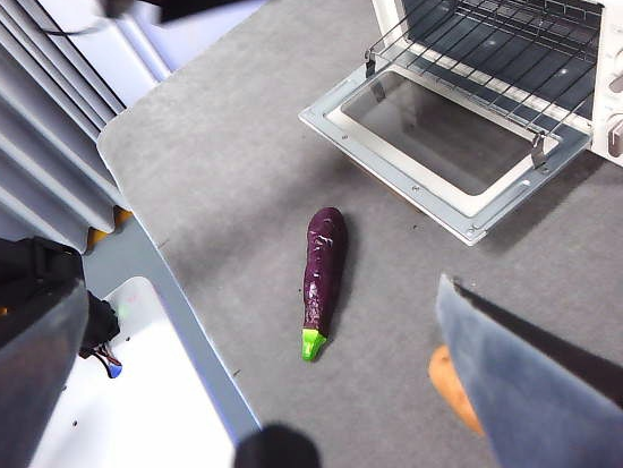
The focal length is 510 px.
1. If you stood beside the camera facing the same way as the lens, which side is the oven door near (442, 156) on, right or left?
right
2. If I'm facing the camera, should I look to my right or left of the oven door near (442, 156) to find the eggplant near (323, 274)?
right
